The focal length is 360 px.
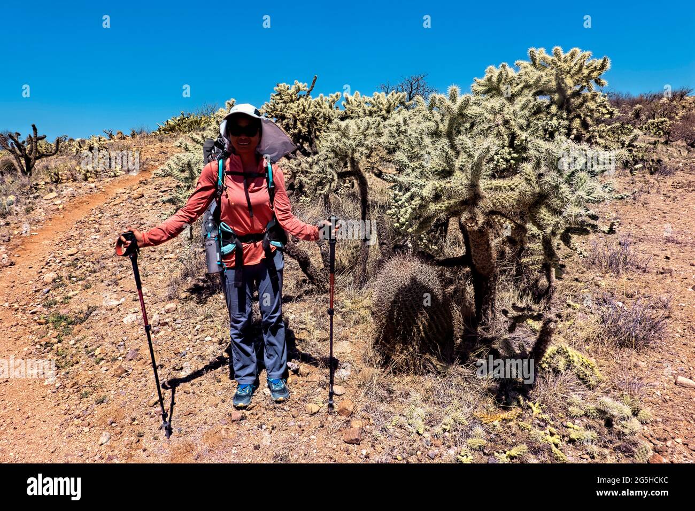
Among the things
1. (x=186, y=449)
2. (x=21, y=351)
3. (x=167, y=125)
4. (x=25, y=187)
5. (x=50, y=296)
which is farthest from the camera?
(x=167, y=125)

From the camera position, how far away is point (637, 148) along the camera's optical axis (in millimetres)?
8953

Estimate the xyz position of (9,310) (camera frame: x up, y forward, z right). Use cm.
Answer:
(-78, 511, -475)

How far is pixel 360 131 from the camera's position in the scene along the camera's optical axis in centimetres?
495

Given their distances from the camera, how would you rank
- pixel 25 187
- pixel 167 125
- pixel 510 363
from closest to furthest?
pixel 510 363 < pixel 25 187 < pixel 167 125

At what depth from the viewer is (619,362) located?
11.0ft

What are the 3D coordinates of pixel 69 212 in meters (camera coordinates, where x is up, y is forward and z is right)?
(1.01, 8.50, -6.50)

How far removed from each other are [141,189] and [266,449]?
26.9 ft

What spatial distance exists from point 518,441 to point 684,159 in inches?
456

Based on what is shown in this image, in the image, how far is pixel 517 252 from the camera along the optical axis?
4.79 m

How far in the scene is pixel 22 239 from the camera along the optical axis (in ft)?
24.0

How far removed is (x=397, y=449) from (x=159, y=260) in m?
5.28

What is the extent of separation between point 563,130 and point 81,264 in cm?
771

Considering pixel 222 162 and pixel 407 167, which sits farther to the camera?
pixel 407 167

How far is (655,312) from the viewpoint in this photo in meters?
3.77

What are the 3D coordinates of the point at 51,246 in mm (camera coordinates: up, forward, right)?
(169, 6977, -5694)

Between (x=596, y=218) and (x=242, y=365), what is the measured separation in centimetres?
318

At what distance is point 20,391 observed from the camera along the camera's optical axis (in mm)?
3631

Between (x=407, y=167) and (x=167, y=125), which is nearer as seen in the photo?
(x=407, y=167)

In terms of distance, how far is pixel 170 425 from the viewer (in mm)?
3041

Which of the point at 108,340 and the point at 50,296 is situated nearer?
the point at 108,340

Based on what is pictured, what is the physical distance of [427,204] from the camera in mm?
3012

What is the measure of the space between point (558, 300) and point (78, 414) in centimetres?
505
